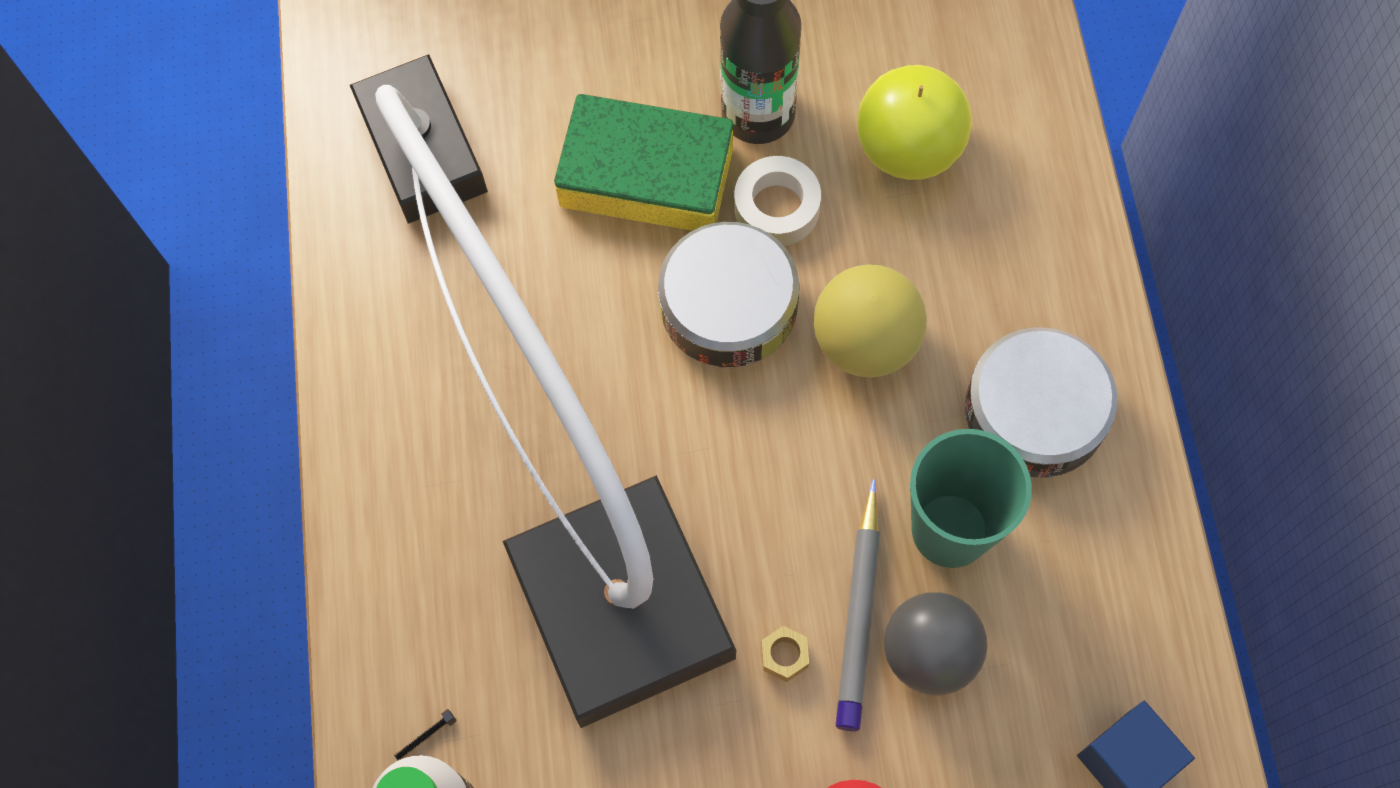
> How far does the sponge near (644,162) lie from the point of view of this shot?
[a] 52.9 cm [b] 27.8 cm [c] 100.7 cm [d] 191.9 cm
c
> How far are the bolt near (429,732) and the nut near (792,639) from each other?
[a] 7.8 cm [b] 12.9 cm [c] 21.0 cm
c
> Checking: how far is the point at (243,517) from my camera right now?
[a] 162.5 cm [b] 333.8 cm [c] 79.1 cm [d] 685.5 cm
a
> Between the point at (298,775) and the nut near (792,639), which is further from where the shot was taken?
[a] the nut near (792,639) [b] the point at (298,775)
b
> how far is the sponge near (644,162) from the can near (1043,398) in real life
[a] 41.1 cm [b] 59.9 cm [c] 19.3 cm [d] 28.1 cm
d
> From where this photo was taken, how far away is the point at (1010,674)?
[a] 134.7 cm [b] 92.7 cm
b
> How distant is the point at (984,653) from the point at (243,517)?
[a] 95.3 cm [b] 173.8 cm [c] 52.3 cm
a
